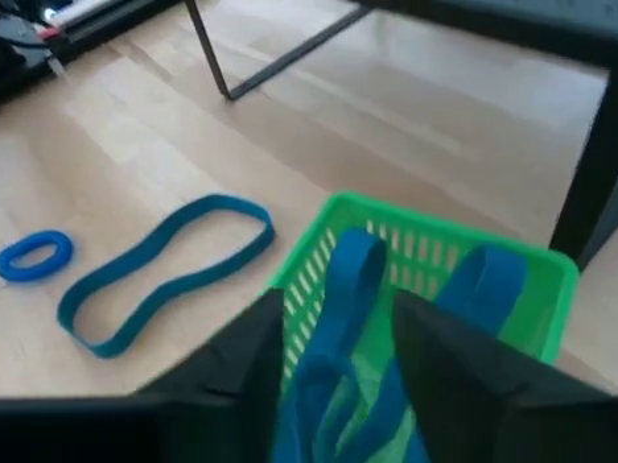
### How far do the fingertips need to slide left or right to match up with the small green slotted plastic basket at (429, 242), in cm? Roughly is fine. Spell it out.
right five centimetres

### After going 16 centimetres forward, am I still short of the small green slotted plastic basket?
no

